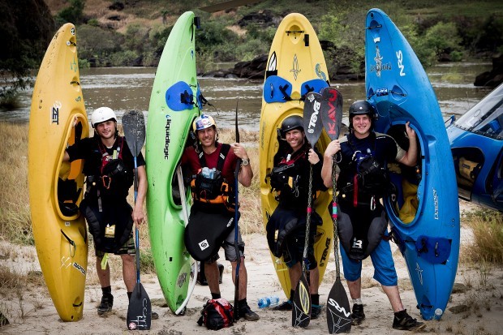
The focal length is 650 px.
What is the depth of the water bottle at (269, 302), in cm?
563.3
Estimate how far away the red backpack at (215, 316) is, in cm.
505.9
